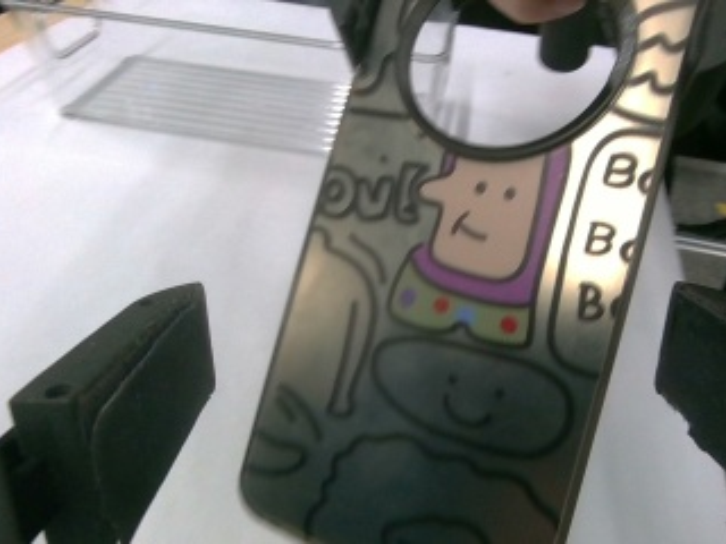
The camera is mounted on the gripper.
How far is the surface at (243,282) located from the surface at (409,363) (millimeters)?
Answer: 147
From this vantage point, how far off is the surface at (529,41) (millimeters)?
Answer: 454
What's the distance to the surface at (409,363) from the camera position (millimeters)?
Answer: 114
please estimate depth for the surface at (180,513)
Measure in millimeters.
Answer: 171
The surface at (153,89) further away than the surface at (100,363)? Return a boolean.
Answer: True
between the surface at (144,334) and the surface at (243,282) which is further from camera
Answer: surface at (243,282)
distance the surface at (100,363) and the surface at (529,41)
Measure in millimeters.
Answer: 490
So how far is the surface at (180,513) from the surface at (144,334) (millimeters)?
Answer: 128
